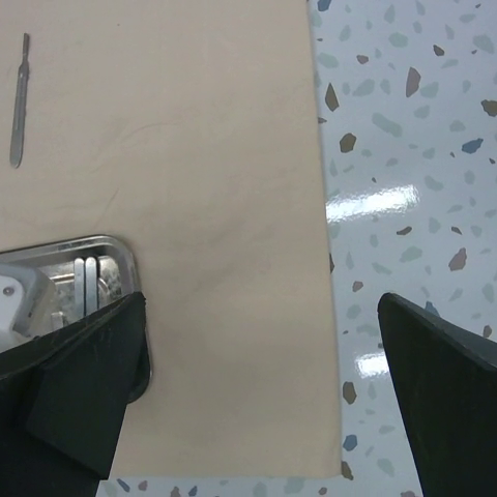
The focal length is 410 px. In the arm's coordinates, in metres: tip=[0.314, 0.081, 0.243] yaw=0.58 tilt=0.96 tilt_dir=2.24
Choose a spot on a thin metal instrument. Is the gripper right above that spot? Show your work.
Thin metal instrument: at (23, 72)
Spot straight below the gripper: (297, 293)
Gap right in the picture ≈ -0.276 m
Gap up in the picture ≈ 0.224 m
Picture right, in the arm's axes = (cos(yaw), sin(yaw)) = (cos(0.58), sin(0.58)) = (0.836, 0.548)
Picture up, in the arm's axes = (-sin(yaw), cos(yaw)) = (-0.548, 0.836)
Move = gap right * picture right + gap up * picture up = -0.276 * (0.836, 0.548) + 0.224 * (-0.548, 0.836) = (-0.353, 0.036) m
Goal = tip + move = (0.314, 0.081) + (-0.353, 0.036) = (-0.039, 0.117) m
Length of the move = sqrt((-0.353)^2 + 0.036^2) = 0.355 m
Lined up (within 0.02 m)? 0.355 >= 0.02, so no
